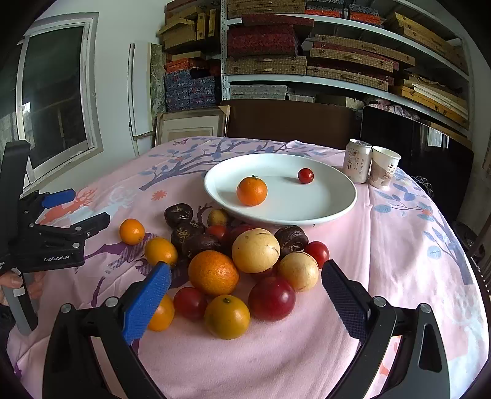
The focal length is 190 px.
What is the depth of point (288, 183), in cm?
35.1
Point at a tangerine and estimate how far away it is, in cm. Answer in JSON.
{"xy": [251, 190], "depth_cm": 26.5}
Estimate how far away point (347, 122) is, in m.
0.932
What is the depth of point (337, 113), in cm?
93.3
